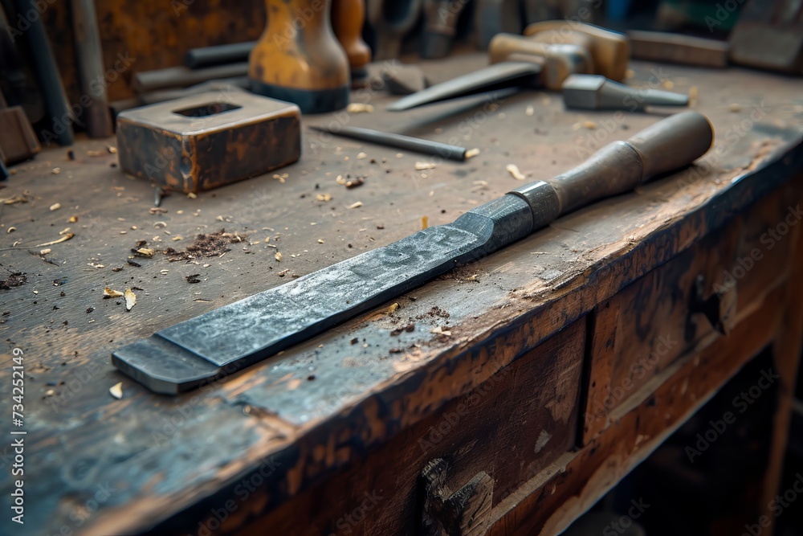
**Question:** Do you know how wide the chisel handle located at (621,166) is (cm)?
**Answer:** approximately 2.8 cm

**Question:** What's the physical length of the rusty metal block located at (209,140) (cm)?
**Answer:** approximately 10.9 cm

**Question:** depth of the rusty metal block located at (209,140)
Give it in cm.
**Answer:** approximately 62.2 cm

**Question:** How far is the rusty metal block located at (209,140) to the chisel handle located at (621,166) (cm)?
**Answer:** approximately 23.6 cm

